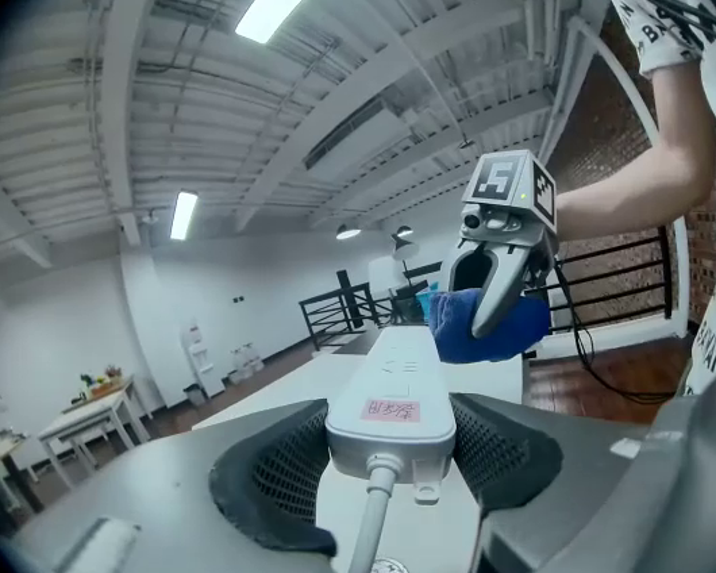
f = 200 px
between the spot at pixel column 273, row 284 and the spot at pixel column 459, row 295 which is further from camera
The spot at pixel column 273, row 284
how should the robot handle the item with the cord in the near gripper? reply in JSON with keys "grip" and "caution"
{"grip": "hold the body firmly by its two long sides", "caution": "leave slack in the cord and don't pull on it"}
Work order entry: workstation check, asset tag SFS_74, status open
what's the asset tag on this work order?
The asset tag is SFS_74.
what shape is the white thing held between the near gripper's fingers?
It's a long, flat bar with rounded edges.
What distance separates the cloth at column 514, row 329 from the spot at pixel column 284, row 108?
264 cm
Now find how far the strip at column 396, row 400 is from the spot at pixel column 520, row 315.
17 cm
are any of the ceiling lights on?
Yes, there are lit panels on the ceiling.
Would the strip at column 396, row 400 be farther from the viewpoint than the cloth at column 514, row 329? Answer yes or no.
No
